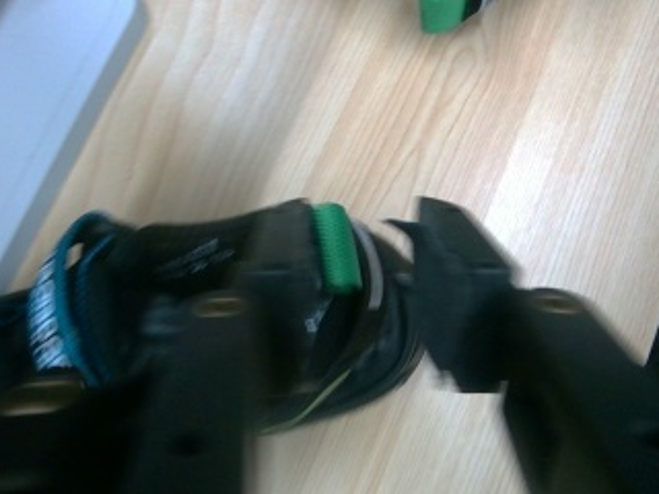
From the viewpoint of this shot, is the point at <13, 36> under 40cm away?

yes

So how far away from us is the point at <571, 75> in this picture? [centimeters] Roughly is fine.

The camera is 20cm from the point at <571, 75>.

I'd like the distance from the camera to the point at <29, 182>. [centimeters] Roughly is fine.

It's 19cm away.

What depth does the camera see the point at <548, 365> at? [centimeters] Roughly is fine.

About 6cm.

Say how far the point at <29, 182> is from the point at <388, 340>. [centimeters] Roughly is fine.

I get 17cm.

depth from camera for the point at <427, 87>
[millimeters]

That's 201mm.

